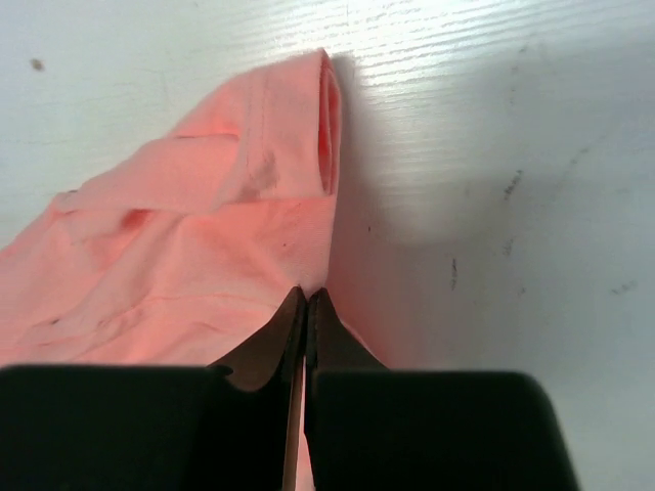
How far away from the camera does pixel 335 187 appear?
0.539 ft

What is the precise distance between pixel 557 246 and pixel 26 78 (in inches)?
10.53

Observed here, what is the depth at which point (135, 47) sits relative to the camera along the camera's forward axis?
7.10 inches

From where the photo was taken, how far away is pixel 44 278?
9.56 inches

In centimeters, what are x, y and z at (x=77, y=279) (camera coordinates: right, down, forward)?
(-14.8, 1.7, 23.4)

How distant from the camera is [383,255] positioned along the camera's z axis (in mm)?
183

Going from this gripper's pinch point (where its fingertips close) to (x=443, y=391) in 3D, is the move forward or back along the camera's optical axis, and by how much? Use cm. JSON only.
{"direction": "back", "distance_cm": 11.7}

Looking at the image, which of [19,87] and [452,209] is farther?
[19,87]

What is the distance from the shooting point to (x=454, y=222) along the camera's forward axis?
0.167 m

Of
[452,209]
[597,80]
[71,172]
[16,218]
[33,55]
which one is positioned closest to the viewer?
[597,80]

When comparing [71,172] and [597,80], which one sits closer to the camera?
[597,80]

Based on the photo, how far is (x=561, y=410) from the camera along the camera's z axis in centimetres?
18.6

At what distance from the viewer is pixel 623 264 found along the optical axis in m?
0.153

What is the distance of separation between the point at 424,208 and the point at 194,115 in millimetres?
107

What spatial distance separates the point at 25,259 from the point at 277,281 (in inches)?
6.91

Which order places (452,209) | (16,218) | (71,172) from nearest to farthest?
(452,209), (71,172), (16,218)

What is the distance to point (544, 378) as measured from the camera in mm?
182

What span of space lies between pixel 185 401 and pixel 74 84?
0.734 ft

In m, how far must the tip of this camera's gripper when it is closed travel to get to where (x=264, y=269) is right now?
0.042

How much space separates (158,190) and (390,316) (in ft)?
0.407

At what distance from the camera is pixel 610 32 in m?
0.128

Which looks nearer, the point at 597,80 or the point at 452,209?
the point at 597,80

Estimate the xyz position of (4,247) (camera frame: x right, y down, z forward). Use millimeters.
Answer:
(-210, -3, 258)

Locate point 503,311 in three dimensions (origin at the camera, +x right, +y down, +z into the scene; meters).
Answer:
(0.077, 0.026, 0.176)

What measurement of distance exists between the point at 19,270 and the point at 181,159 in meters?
0.153

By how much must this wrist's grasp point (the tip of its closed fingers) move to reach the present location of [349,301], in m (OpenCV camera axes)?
(0.017, 0.008, 0.048)

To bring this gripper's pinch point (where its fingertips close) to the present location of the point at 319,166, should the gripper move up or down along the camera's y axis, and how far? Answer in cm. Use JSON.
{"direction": "up", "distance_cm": 5.0}
